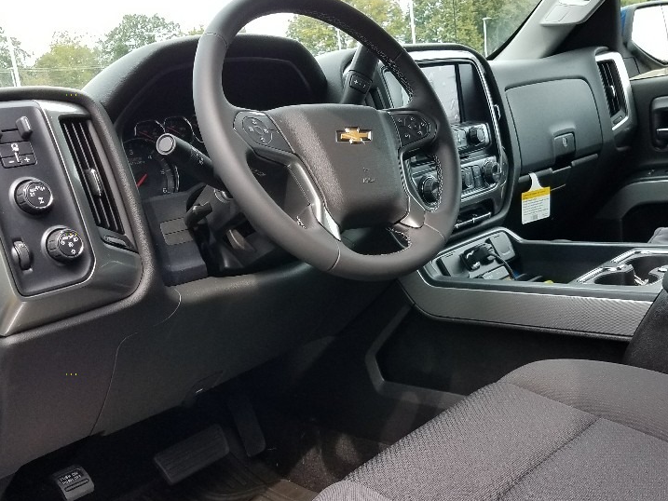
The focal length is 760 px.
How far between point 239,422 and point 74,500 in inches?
17.0

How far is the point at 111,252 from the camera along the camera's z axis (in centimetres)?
114

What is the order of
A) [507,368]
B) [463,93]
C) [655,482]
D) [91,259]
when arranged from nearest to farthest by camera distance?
[655,482] < [91,259] < [507,368] < [463,93]

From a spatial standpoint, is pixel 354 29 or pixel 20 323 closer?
pixel 20 323

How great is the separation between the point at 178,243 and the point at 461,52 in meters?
1.03

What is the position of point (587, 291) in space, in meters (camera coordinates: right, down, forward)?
(0.50, 0.08, 1.47)

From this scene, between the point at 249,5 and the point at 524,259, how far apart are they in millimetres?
1164

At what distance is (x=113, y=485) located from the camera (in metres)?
1.77

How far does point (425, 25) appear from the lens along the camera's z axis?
2.03 metres

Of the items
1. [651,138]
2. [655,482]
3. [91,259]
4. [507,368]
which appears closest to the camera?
[655,482]

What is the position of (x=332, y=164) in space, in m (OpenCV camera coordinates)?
(0.00, -0.14, 1.22)

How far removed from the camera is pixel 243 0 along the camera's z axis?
1151mm

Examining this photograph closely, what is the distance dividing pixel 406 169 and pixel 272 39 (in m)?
0.35

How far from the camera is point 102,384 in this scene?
1247mm

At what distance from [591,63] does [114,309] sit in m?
1.97

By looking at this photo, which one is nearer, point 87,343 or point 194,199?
point 87,343

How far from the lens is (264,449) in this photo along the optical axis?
1930 mm

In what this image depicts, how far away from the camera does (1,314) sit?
103 cm

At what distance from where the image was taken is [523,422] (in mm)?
1076

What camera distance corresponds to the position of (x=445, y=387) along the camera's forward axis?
171 cm

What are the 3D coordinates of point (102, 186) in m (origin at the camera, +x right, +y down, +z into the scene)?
(-0.36, -0.10, 1.18)

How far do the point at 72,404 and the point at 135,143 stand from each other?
0.49 metres

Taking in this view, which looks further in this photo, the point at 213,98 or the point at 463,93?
the point at 463,93
